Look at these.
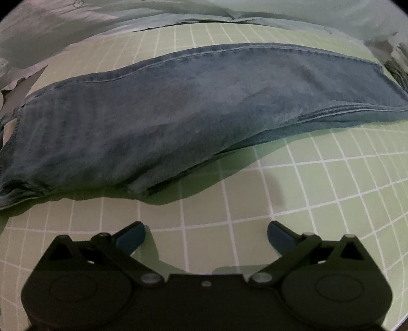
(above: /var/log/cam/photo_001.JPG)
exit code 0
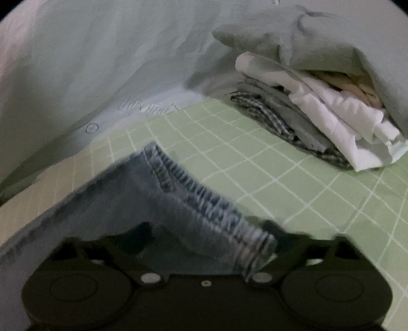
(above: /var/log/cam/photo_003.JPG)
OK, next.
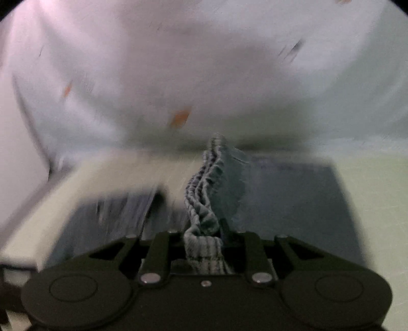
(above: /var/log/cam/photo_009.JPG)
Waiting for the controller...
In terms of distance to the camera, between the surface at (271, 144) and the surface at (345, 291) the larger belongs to the surface at (271, 144).
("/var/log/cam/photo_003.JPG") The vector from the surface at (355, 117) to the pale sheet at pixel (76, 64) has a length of 0.39 m.
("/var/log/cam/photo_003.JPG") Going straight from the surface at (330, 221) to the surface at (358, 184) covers 0.07 m.
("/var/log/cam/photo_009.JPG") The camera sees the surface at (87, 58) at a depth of 0.38 m.
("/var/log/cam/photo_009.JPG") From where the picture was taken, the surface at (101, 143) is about 0.59 m away.
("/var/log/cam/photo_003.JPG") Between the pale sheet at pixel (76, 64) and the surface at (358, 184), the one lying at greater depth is the pale sheet at pixel (76, 64).
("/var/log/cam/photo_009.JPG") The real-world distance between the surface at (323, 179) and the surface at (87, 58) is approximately 0.67 m.
